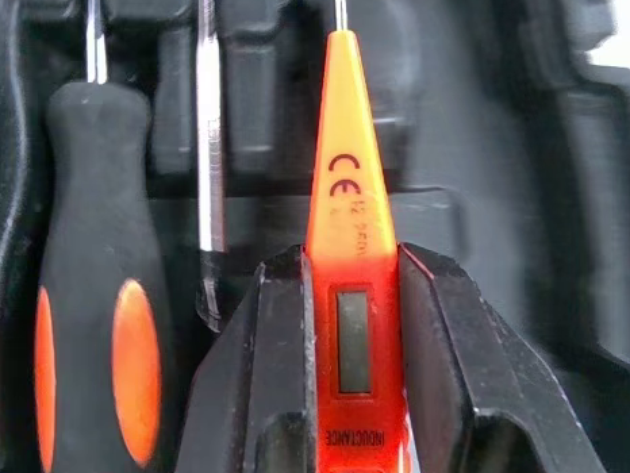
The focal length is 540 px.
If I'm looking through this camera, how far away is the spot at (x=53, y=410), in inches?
Approximately 3.4 inches.
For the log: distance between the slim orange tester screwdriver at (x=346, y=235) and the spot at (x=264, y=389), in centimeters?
Approximately 3.6 centimeters.
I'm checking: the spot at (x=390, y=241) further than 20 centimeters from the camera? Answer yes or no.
No.
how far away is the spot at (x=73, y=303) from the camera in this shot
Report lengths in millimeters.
Approximately 90 millimeters.
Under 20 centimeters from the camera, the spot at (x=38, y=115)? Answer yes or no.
Yes.
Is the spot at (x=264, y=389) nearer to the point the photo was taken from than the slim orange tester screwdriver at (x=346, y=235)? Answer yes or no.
Yes.
